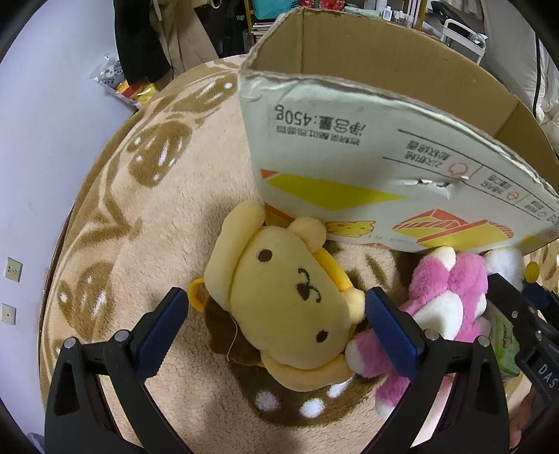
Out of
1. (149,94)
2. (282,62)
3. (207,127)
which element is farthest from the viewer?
(149,94)

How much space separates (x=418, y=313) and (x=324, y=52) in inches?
7.84

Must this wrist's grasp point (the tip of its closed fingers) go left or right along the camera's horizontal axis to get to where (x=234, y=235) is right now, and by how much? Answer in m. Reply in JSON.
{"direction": "left", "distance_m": 0.020}

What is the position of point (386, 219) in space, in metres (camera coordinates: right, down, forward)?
(0.056, -0.004, 0.100)

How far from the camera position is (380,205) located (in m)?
0.087

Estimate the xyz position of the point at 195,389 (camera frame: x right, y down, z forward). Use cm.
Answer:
(-5.8, 11.5, 11.3)

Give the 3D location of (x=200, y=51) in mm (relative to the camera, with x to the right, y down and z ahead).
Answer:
(-315, -726, 620)

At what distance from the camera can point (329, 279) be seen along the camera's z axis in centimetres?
10.2

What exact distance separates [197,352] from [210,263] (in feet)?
0.246

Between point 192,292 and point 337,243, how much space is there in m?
0.102

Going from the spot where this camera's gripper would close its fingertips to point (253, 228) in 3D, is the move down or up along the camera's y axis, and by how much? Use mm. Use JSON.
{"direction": "up", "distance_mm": 35}

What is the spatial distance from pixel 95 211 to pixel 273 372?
0.241m

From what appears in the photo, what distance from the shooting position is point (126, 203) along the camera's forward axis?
0.182 meters

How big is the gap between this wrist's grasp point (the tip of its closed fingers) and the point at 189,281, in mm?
62

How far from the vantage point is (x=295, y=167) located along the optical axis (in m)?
0.076

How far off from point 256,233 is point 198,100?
235mm

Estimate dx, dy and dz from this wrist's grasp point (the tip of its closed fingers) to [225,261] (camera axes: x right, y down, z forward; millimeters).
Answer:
(-23, -19, -33)

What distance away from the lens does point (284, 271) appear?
0.093m

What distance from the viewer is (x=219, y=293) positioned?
0.320ft

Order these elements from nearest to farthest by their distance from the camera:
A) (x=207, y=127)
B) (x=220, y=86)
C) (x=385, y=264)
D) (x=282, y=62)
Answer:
1. (x=282, y=62)
2. (x=385, y=264)
3. (x=207, y=127)
4. (x=220, y=86)

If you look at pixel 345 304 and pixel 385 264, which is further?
pixel 385 264

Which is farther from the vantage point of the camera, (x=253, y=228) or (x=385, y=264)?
(x=385, y=264)

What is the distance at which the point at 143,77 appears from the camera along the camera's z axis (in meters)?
0.571

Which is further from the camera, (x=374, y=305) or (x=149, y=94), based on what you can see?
(x=149, y=94)

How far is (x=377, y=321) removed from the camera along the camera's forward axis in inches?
3.43

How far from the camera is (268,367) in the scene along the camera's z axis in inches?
3.82

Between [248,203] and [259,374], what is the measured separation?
0.109 meters
